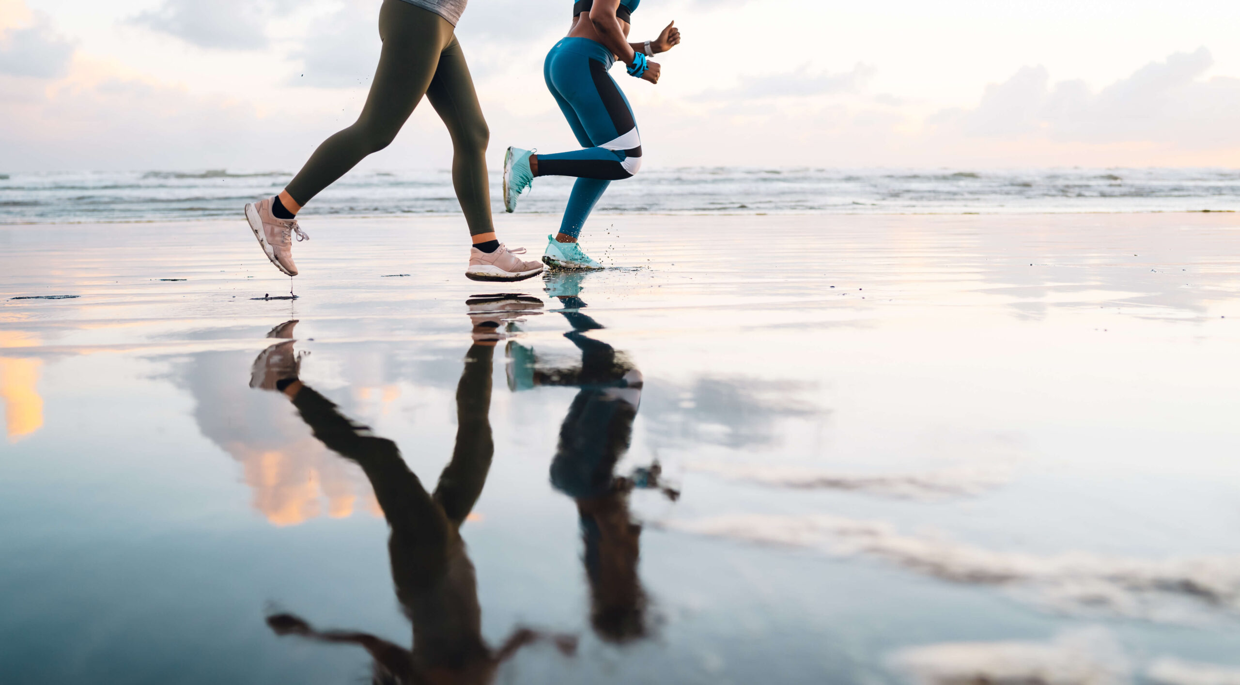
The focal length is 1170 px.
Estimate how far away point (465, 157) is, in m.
3.960
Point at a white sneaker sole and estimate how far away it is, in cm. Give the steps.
Position in the image: (499, 273)
Edges: (465, 273), (541, 272)
Size in the image = sqrt((541 - 465)**2 + (273 - 272)**2) = 76 px
Physical size ~ 25.7 cm
Distance = focal length * physical size / size in the image = 1170 * 25.7 / 76 = 395.6 cm
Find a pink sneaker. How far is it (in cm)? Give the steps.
Position in the image: (274, 235)
Edges: (255, 202), (297, 273)
Size in the image = sqrt((297 - 255)**2 + (273 - 202)**2) = 82 px
Physical size ~ 26.0 cm
Distance = focal length * physical size / size in the image = 1170 * 26.0 / 82 = 371.0 cm
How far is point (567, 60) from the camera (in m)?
4.357
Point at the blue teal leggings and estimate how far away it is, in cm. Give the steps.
Position in the image: (588, 126)
Edges: (581, 230), (583, 38)
Size in the image = sqrt((583 - 581)**2 + (230 - 38)**2) = 192 px
Physical size ~ 71.4 cm
Distance = focal length * physical size / size in the image = 1170 * 71.4 / 192 = 435.1 cm
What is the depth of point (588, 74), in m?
4.344
